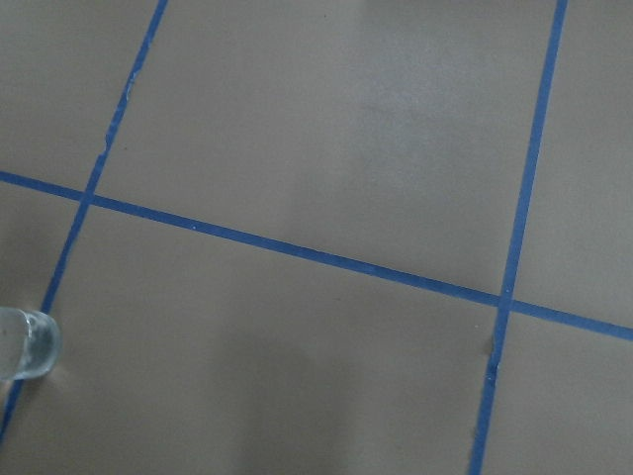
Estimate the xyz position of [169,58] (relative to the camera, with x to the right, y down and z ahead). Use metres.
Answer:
(-0.152, -0.182, 0.471)

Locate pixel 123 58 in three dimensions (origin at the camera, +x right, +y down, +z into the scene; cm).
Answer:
(-20.2, -18.4, 47.5)

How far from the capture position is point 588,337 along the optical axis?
15.26 inches

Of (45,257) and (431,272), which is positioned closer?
(431,272)

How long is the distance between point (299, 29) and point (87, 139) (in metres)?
0.24

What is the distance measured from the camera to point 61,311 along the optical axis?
0.42 meters

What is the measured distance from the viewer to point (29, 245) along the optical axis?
17.30 inches

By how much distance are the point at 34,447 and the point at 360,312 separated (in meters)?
0.31

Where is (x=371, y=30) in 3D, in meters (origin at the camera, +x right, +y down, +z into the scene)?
(0.054, -0.208, 0.461)

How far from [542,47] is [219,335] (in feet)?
1.36

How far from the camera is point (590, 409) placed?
0.38 m

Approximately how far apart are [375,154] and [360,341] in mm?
174

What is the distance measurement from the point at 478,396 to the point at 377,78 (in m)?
0.31

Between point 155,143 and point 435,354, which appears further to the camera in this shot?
point 155,143

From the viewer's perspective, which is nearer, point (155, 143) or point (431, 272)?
point (431, 272)

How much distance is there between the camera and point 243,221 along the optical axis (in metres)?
0.43

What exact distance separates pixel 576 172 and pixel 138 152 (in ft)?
1.36

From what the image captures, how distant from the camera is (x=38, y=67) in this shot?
480 millimetres

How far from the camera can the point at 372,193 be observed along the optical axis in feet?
1.40

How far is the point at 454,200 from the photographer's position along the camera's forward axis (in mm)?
420

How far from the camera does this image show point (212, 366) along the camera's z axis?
40.4 cm
